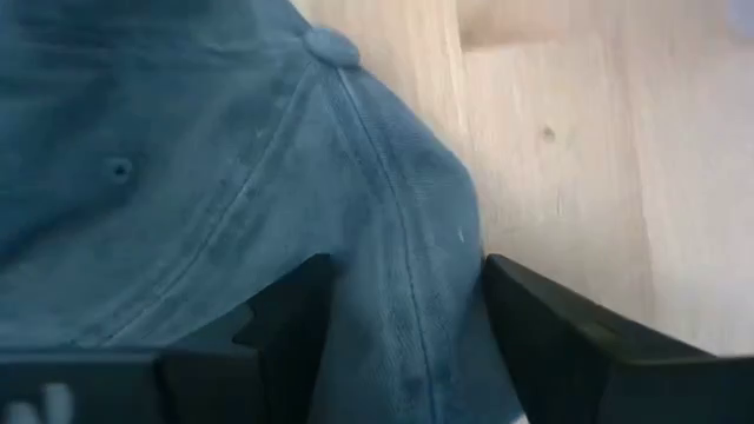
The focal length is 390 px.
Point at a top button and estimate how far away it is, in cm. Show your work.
Pixel: (333, 48)
Edges: (305, 34), (358, 61)
Size in pixels = √((358 − 305)² + (61 − 34)²) = 59 px
True size ≈ 1.6 cm
Depth = focal length × true size ÷ size in pixels = 390 × 1.6 ÷ 59 = 10.6 cm
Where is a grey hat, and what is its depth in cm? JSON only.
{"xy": [216, 154], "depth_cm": 10.4}
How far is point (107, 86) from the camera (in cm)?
10.2
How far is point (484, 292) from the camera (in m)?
0.106
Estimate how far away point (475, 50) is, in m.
0.111
